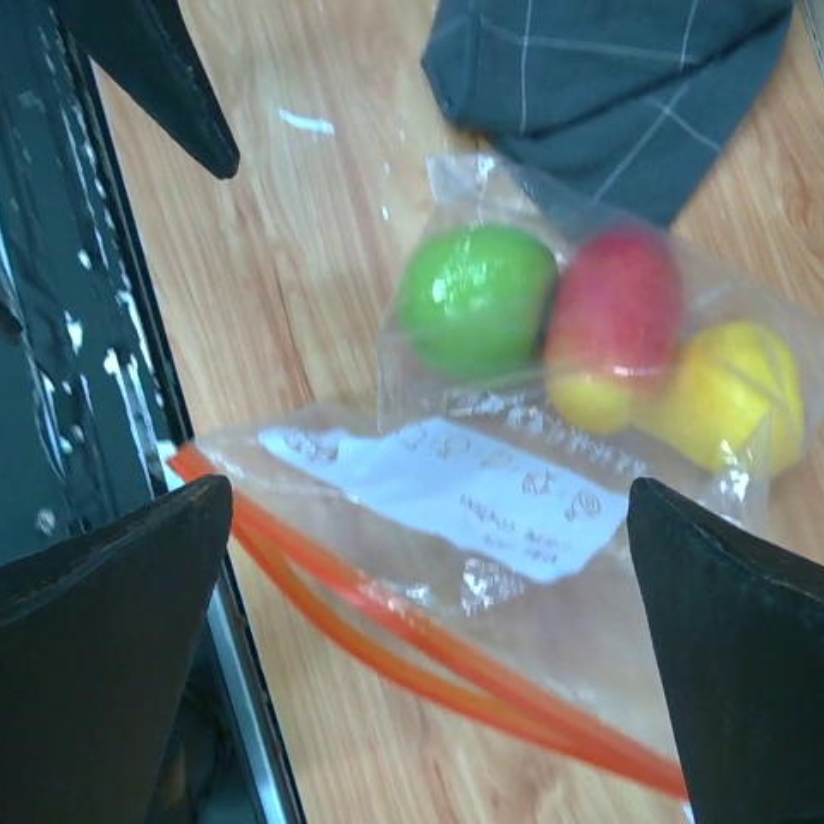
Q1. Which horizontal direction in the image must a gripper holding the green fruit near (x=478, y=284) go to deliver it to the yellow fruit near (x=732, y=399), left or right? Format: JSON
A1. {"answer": "right"}

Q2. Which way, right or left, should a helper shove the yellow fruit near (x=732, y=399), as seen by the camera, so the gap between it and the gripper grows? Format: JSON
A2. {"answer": "right"}

